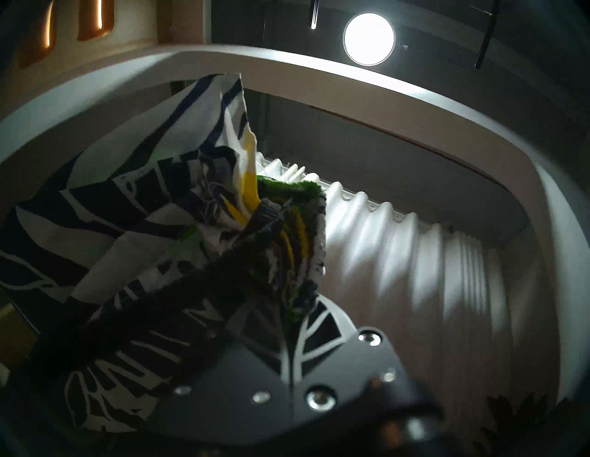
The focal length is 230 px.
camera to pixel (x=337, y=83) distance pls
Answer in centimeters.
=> 116.3 centimeters
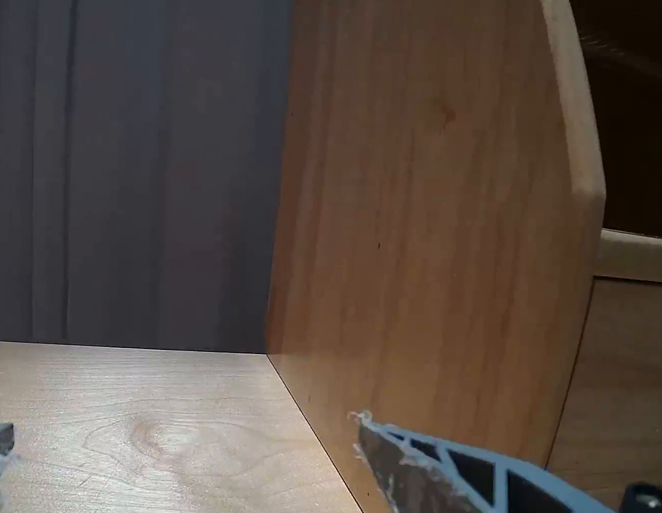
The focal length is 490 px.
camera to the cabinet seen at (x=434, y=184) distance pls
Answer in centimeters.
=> 23.6 centimeters
